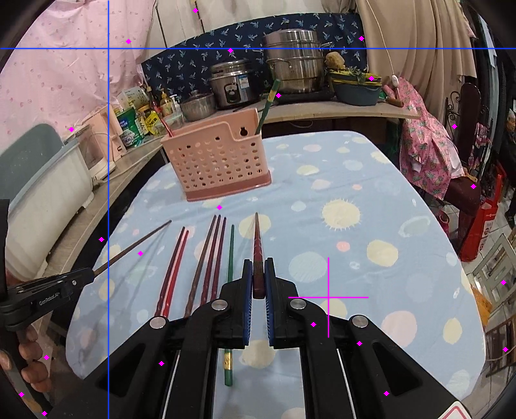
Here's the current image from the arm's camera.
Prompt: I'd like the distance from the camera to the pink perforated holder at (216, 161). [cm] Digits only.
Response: 35.5

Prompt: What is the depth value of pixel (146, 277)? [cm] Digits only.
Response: 28.1

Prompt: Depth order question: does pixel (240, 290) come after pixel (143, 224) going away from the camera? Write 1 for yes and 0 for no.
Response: 0

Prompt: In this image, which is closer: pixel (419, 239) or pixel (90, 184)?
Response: pixel (419, 239)

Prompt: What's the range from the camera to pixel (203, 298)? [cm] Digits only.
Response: 23.5

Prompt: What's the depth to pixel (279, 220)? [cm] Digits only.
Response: 31.5

